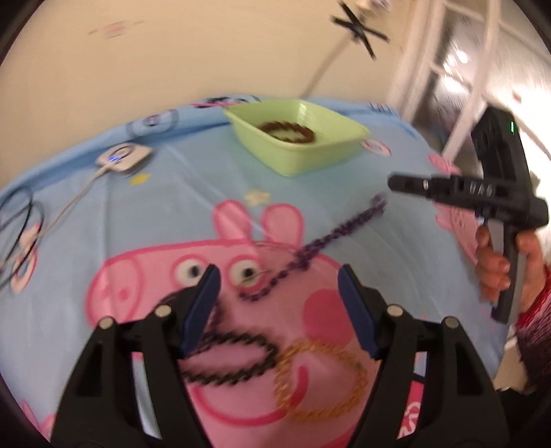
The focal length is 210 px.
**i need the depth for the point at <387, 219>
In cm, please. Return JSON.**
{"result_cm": 23.1}

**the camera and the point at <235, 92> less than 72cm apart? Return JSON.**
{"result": true}

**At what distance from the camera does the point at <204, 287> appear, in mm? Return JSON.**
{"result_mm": 90}

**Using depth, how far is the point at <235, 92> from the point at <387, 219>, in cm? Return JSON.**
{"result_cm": 33.6}

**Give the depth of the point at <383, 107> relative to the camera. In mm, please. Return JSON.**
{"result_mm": 521}

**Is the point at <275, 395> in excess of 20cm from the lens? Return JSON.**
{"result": false}

